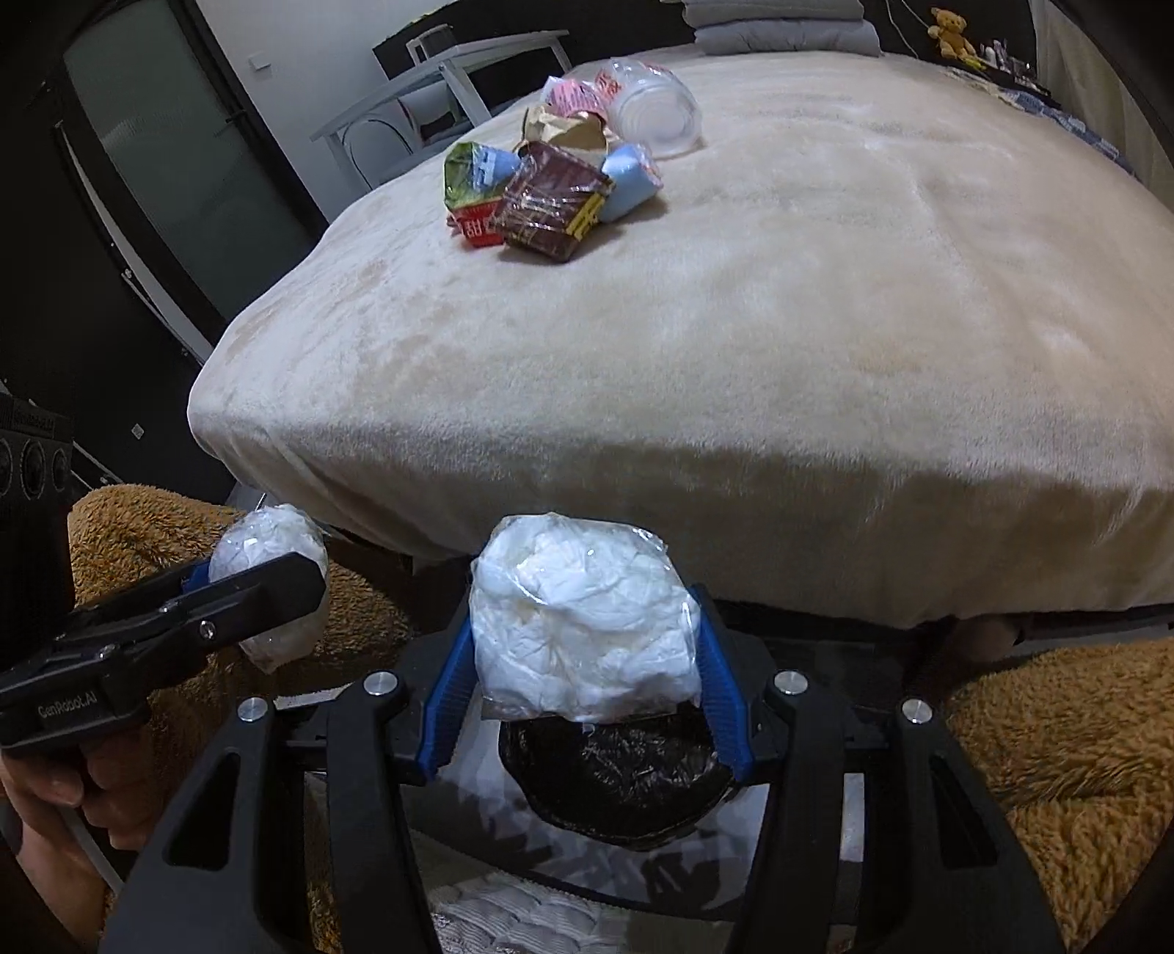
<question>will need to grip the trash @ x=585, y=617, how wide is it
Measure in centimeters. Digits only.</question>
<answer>5.0</answer>
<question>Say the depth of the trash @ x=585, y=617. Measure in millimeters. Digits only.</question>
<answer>88</answer>
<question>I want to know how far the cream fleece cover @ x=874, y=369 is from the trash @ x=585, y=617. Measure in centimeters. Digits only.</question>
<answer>12.8</answer>
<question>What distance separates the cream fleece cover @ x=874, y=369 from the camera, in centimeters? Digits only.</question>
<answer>12.9</answer>
